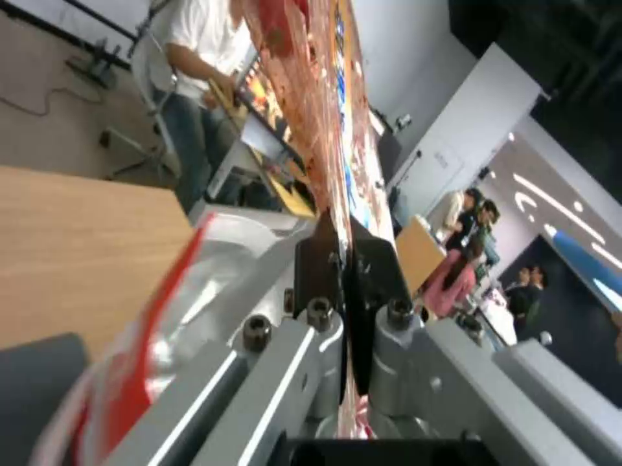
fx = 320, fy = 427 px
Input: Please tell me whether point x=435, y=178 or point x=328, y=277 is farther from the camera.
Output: Point x=435, y=178 is further.
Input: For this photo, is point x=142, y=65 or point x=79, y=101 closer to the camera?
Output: It's point x=142, y=65.
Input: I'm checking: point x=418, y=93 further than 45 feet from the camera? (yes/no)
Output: No
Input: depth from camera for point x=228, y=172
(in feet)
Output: 5.3 feet or so.
